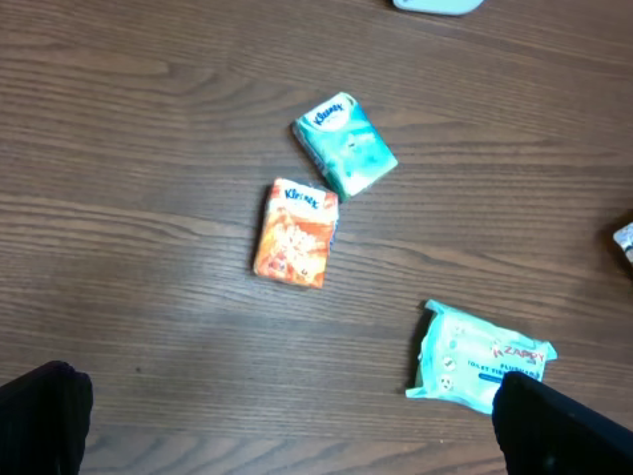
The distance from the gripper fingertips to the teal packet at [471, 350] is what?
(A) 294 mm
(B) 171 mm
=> (A)
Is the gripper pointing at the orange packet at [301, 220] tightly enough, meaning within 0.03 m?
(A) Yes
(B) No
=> (B)
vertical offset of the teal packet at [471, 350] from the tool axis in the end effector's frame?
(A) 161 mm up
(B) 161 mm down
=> (B)
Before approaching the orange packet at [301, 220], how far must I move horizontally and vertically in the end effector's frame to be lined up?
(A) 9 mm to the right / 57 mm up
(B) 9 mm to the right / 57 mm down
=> (B)
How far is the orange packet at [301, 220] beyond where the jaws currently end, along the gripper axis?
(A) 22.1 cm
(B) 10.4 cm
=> (A)
